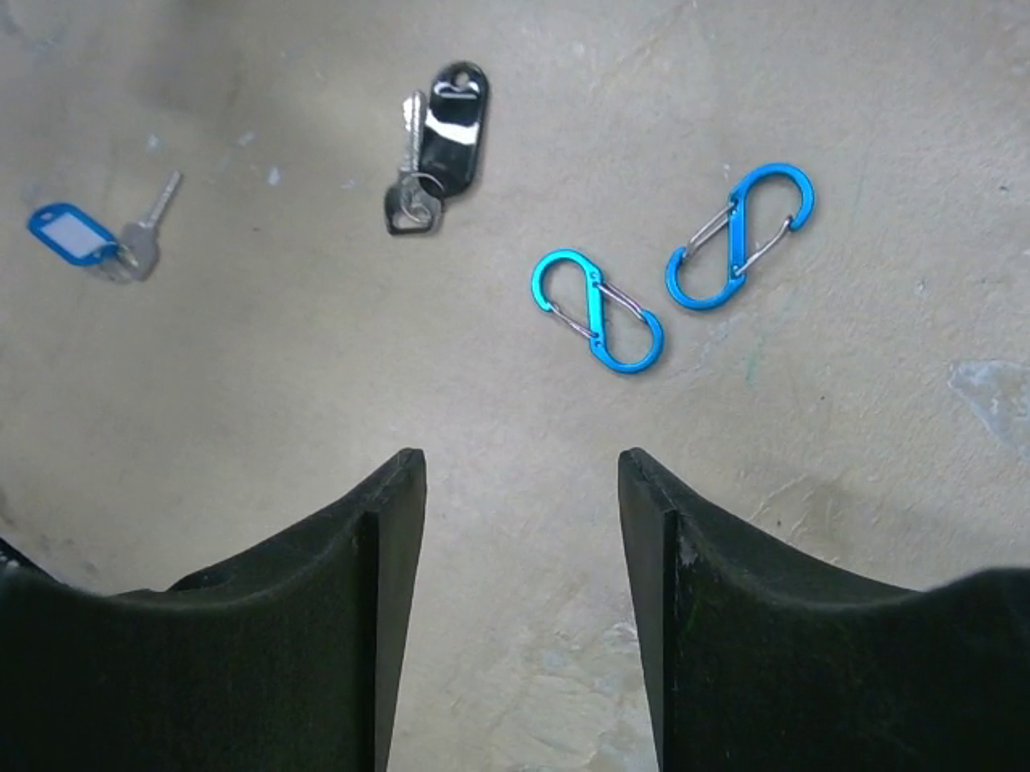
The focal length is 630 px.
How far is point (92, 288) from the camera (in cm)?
30.0
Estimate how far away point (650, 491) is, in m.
0.114
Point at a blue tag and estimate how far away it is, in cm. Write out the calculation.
Pixel: (61, 225)
Edge pixels: (58, 255), (87, 216)
Size in the image = √((87 − 58)² + (255 − 216)²) = 49 px
True size ≈ 2.3 cm
Distance = focal length × true size / size in the image = 630 × 2.3 / 49 = 29.6 cm
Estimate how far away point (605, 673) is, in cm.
22.2
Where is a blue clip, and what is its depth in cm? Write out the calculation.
Pixel: (734, 216)
Edge pixels: (676, 298), (802, 172)
Size in the image = √((802 − 676)² + (298 − 172)²) = 178 px
True size ≈ 5.1 cm
Distance = focal length × true size / size in the image = 630 × 5.1 / 178 = 18.1 cm
